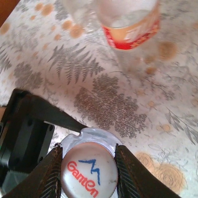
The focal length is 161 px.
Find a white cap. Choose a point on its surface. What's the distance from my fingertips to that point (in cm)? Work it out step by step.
Where the fingertips would meet: at (87, 154), depth ≈ 9.6 cm
White cap: at (88, 173), depth ≈ 8.2 cm
Ahead = object depth − fingertip depth = 8.2 − 9.6 = -1.4 cm
Right of the fingertips ≈ 0.0 cm
Down from the fingertips ≈ 0.5 cm
Distance = √(ahead² + right² + down²) = √((-1.4)² + 0.0² + 0.5²) = 1.5 cm
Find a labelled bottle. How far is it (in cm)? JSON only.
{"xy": [129, 24], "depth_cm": 16.0}
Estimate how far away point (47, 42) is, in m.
0.433
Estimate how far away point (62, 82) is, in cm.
37.8
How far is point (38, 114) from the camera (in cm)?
15.5
